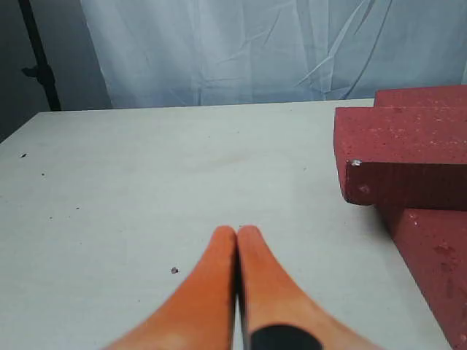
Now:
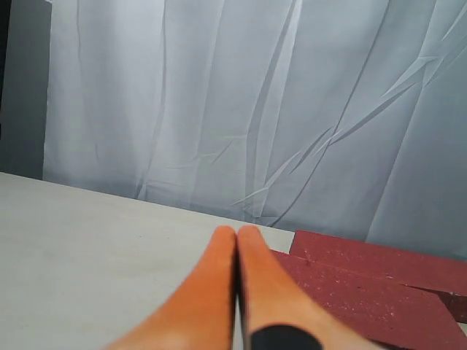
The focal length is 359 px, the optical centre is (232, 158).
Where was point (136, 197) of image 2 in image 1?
[199, 102]
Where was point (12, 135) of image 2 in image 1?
[68, 69]
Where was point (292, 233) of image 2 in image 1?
[370, 99]
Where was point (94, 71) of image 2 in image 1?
out of view
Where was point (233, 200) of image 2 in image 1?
[297, 80]
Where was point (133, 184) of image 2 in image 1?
[192, 88]
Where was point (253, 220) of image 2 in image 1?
[323, 96]
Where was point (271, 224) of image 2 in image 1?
[344, 96]
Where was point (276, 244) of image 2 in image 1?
hidden
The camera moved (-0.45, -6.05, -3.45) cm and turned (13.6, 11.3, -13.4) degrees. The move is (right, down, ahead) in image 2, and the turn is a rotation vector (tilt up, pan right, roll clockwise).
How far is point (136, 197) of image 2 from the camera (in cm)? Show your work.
In image 1: (199, 102)
Lens distortion: small
Without the rotation = (199, 102) rotated by (-13.6, -11.3, 13.4) degrees = (131, 172)
Parallax in y = 172 - 197 = -25 px
Pixels from centre = 172 - 158 = 14 px
Depth = (focal length * move down - pixels from centre * move ahead) / parallax = (359 * (-6.05) - 14 * (-3.45)) / (-25) = (-2171.95 - (-48.3)) / (-25) = -2123.65 / (-25) = 84.9 cm
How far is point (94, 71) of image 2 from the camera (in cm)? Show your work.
In image 1: out of view, so can't triangulate
Depth ≈ 75.0 cm
